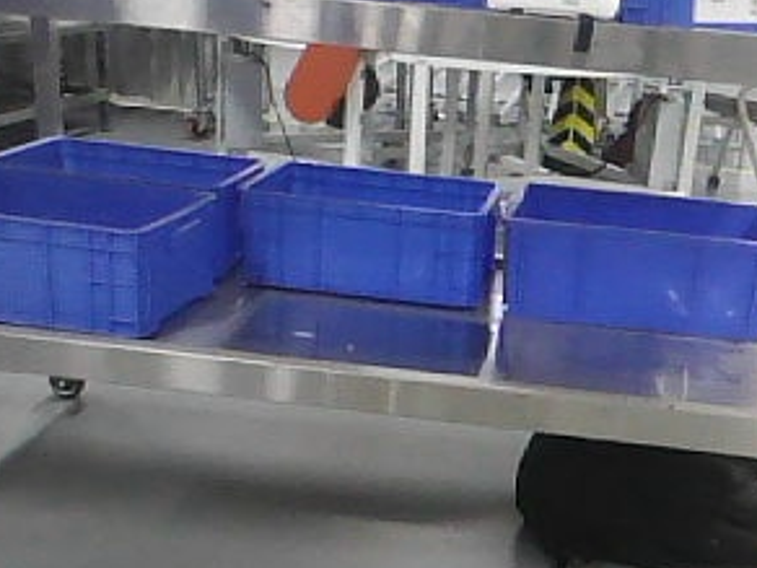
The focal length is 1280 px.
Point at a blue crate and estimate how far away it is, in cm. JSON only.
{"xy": [327, 226], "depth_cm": 208.3}
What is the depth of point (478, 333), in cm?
199.3
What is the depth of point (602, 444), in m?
2.132
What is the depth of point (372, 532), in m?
2.147
